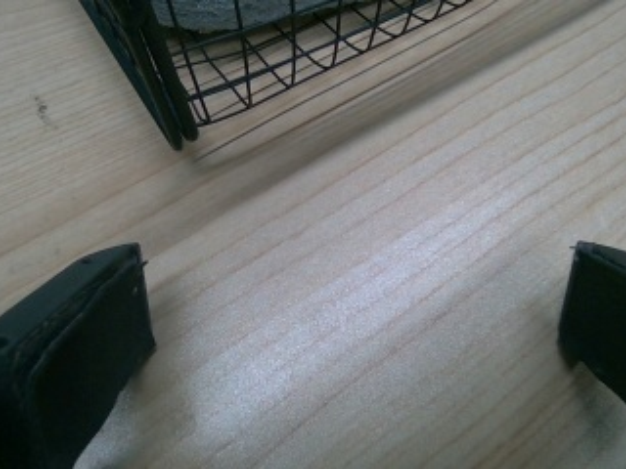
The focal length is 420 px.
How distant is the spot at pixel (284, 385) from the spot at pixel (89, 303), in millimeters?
45 millimeters
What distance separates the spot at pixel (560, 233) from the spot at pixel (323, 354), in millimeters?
69 millimeters
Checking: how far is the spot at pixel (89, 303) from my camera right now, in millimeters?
64 millimeters
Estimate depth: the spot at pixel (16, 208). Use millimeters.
111 millimeters
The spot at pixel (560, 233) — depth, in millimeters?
109 millimeters
